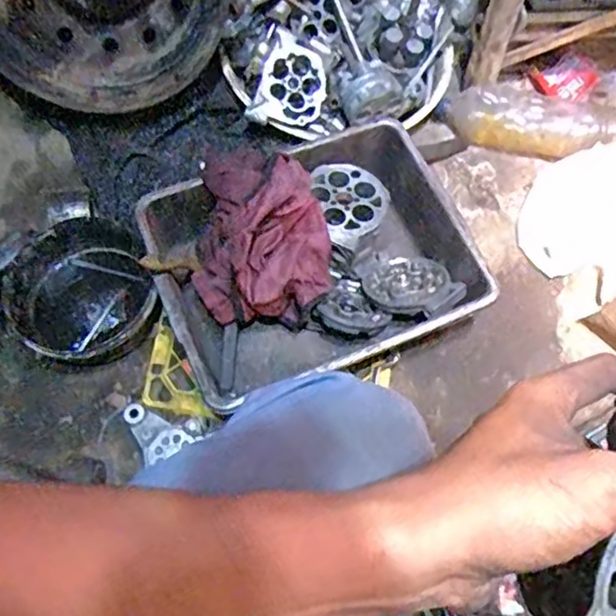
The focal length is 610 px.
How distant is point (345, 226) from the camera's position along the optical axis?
78.0 cm

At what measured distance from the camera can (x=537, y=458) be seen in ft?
0.755

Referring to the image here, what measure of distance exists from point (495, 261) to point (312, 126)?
1.114 ft

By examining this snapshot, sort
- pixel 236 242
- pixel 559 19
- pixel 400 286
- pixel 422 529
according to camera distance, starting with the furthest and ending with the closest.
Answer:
pixel 559 19, pixel 400 286, pixel 236 242, pixel 422 529

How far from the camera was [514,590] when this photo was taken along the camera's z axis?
27.68 inches

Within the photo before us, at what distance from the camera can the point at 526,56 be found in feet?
3.208

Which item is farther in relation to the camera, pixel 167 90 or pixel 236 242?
pixel 167 90

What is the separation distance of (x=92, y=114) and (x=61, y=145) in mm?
72

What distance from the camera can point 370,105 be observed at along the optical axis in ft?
2.920

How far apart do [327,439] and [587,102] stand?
3.077 ft

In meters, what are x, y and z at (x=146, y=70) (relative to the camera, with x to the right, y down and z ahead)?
(-0.243, -0.357, 0.904)

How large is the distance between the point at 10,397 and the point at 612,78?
108.9cm

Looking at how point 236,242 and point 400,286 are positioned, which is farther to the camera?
point 400,286

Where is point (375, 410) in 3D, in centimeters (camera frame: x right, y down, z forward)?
(3.5, 5.4, 32.5)

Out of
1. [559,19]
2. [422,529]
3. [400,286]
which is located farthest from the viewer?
[559,19]

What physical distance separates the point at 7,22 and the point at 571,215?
0.881 metres

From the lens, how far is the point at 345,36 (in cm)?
96.7

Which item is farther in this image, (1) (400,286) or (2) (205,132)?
(2) (205,132)

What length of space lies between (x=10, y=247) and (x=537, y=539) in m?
0.794

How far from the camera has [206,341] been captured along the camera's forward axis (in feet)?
2.612

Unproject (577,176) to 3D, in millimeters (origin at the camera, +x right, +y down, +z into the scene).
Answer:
(404, -197, 919)

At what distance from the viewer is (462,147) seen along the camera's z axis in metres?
0.963

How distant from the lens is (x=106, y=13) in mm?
956
